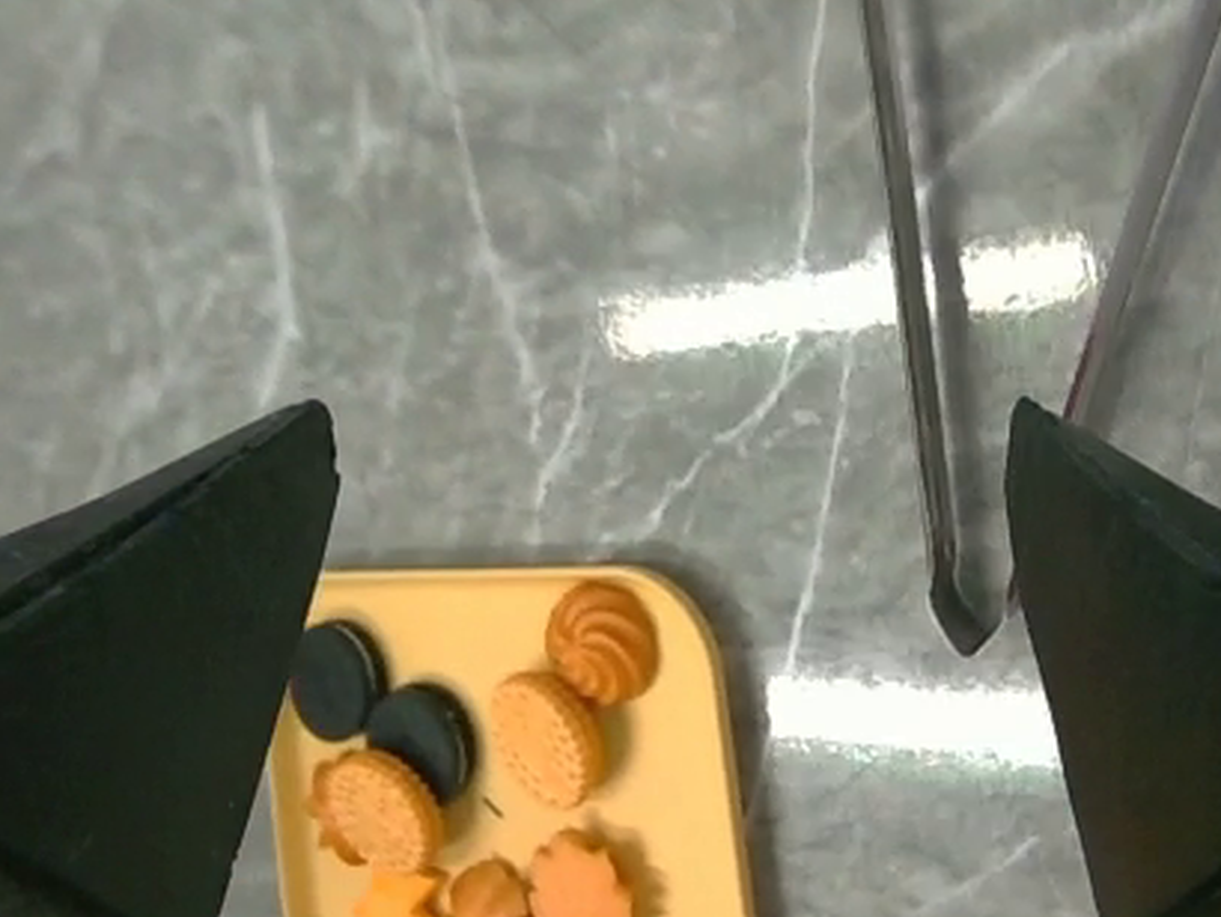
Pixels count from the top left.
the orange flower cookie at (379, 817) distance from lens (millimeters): 422
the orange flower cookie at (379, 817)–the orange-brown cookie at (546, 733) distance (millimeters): 86
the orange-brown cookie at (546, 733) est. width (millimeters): 46
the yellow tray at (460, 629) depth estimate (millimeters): 430
